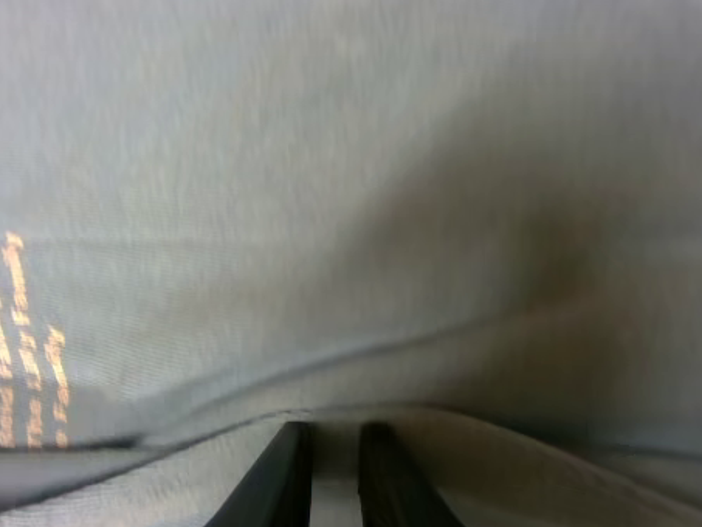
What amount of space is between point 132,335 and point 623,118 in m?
0.109

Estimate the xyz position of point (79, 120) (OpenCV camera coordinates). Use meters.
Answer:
(-0.062, -0.033, 0.113)

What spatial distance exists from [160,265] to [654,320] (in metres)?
0.099

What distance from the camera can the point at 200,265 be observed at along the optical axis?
109 millimetres

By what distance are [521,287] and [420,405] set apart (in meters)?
0.030

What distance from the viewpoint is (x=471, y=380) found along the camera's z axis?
9.8 centimetres

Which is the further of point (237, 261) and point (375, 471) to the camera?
point (237, 261)

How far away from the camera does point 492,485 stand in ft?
0.323

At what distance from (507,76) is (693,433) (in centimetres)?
7.2

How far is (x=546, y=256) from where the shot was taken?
94mm

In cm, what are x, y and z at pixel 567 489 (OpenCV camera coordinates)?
(4.1, 4.3, 9.5)

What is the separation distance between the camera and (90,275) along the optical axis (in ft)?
0.376

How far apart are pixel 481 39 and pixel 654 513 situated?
0.305 feet

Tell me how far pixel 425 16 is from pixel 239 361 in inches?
3.12

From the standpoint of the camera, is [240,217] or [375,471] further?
[240,217]

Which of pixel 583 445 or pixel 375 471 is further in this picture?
pixel 583 445

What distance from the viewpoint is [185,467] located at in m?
0.110

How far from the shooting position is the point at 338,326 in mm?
103

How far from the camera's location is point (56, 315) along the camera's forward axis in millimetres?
117

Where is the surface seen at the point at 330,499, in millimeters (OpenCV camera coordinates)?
(-4, 50, 105)

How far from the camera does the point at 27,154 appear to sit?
0.117 metres
